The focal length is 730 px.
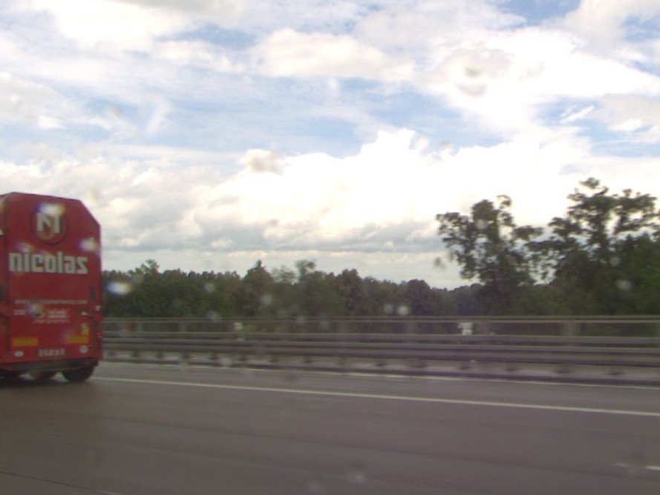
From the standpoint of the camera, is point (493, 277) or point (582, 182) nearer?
point (493, 277)

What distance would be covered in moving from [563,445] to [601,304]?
131ft

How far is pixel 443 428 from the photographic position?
926 centimetres

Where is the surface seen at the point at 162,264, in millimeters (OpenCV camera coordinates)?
(-3790, 415, 17661)

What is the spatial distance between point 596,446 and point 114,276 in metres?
12.3

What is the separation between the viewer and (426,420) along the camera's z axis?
9.98 meters

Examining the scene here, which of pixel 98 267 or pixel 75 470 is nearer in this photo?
pixel 75 470

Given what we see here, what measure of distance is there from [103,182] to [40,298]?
2848mm

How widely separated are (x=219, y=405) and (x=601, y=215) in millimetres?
37217

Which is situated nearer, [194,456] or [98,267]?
[194,456]

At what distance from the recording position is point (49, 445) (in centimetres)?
867

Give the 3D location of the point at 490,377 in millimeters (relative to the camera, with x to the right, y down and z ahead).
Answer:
(3786, 2930, 16593)

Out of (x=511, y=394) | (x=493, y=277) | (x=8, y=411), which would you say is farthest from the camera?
(x=493, y=277)

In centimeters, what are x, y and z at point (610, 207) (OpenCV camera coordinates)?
(1708, -238, 4253)

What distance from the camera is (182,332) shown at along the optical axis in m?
25.3

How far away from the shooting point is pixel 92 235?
55.2ft

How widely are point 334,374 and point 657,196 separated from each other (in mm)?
34558

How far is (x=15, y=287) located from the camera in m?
15.3

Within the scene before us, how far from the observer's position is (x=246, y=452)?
26.0 ft

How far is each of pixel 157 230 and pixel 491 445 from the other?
11576 mm

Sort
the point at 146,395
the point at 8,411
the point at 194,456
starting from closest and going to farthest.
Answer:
the point at 194,456, the point at 8,411, the point at 146,395

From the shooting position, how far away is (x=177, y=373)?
18.9 meters

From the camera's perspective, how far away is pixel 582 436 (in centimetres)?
847
